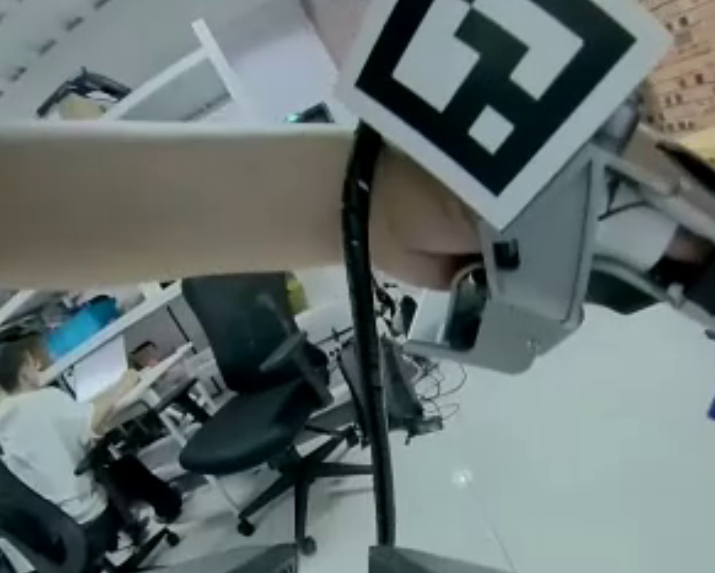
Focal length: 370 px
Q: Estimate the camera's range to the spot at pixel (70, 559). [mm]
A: 805
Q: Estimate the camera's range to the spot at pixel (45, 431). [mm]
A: 986
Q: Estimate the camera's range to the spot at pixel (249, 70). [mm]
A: 5617
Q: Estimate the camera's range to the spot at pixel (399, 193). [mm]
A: 144
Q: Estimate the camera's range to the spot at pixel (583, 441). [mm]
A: 951
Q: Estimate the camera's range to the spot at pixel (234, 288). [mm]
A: 1429
